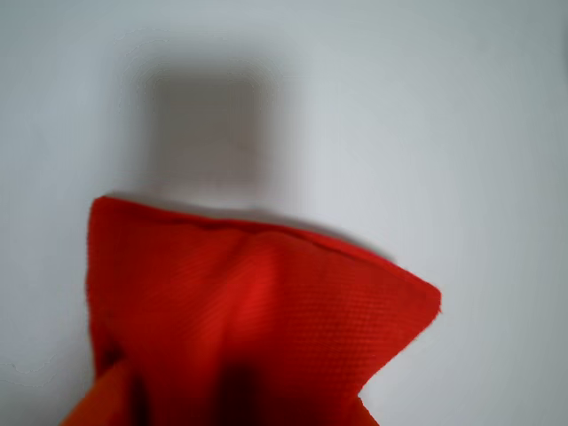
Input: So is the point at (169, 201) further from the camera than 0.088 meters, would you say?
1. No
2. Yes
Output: 2.
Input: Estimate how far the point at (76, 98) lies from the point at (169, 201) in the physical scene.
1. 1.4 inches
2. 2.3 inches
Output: 2.
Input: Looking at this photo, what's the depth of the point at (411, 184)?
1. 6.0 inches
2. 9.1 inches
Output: 1.
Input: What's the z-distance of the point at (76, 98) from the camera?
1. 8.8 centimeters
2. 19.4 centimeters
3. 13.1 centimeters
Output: 3.
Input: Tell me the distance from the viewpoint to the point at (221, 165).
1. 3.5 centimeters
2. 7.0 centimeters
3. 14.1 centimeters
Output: 3.
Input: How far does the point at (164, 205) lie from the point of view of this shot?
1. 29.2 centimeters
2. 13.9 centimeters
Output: 2.
